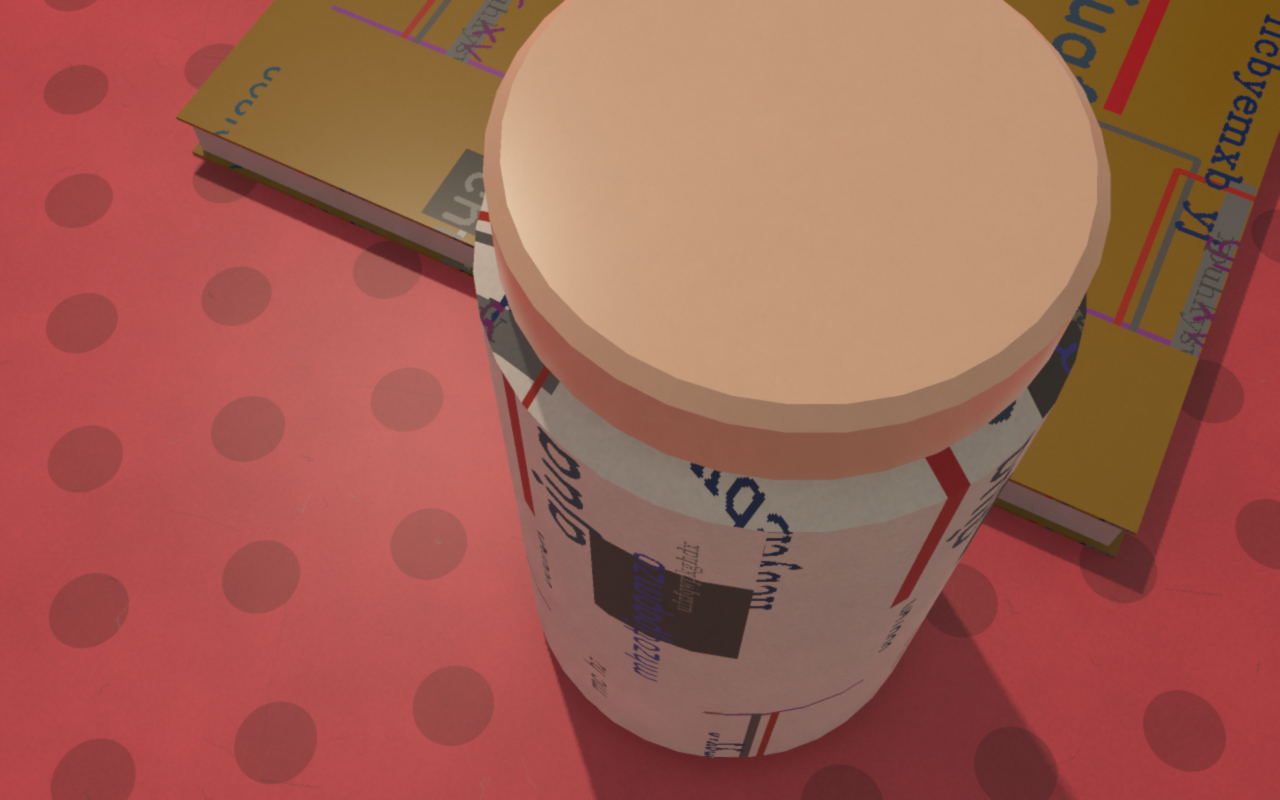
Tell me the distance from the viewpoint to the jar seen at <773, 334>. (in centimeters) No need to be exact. 13 cm
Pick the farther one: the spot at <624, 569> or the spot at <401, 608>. the spot at <401, 608>
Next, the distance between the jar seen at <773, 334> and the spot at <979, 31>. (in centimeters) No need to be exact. 5 cm
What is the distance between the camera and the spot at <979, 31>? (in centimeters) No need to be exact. 15 cm
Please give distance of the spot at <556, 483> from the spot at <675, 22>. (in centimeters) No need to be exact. 5 cm
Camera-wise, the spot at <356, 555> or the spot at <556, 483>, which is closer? the spot at <556, 483>
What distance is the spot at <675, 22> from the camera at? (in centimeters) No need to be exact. 15 cm
